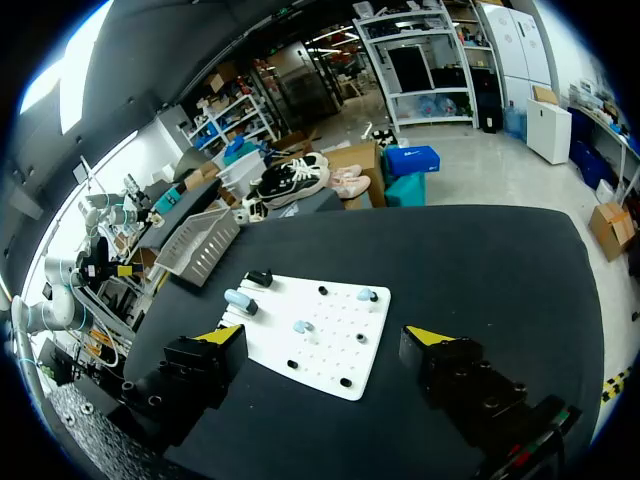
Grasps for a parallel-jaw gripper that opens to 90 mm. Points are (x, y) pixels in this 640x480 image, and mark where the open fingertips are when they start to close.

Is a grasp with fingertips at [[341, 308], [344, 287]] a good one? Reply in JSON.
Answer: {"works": false, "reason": "misses"}

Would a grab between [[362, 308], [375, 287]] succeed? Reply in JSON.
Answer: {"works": true}

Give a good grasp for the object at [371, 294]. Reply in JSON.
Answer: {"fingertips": [[367, 308], [369, 285]]}

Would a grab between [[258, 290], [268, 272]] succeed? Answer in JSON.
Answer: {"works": true}

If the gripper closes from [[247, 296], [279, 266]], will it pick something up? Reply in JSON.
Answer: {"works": false, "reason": "blocked"}

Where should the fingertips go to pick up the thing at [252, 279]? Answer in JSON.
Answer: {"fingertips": [[247, 284], [282, 277]]}

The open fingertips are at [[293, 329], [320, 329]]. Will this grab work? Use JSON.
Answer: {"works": true}

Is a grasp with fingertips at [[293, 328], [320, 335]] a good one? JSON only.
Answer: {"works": true}

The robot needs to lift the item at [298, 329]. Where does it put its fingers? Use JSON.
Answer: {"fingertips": [[290, 330], [322, 331]]}

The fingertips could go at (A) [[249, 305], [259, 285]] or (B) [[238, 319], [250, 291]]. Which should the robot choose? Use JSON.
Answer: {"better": "B", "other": "finger_hits_object"}

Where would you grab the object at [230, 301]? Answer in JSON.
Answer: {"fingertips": [[239, 316], [250, 294]]}

